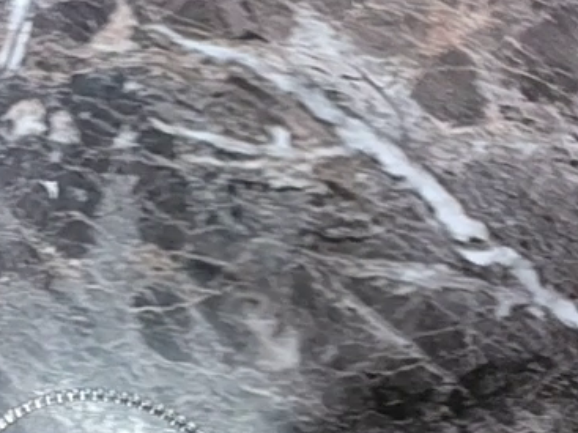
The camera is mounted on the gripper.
The point at <131, 355> nearer to the lens than the point at <572, 373>?
nope

Distance of the point at <386, 196> from the lens?
About 11.4 centimeters from the camera.

Please report the distance between the lens and the point at <353, 358>.
I'd say 11.4 centimeters.

The point at <430, 186> is how far from the camera?
I'd say 11.2 centimeters.

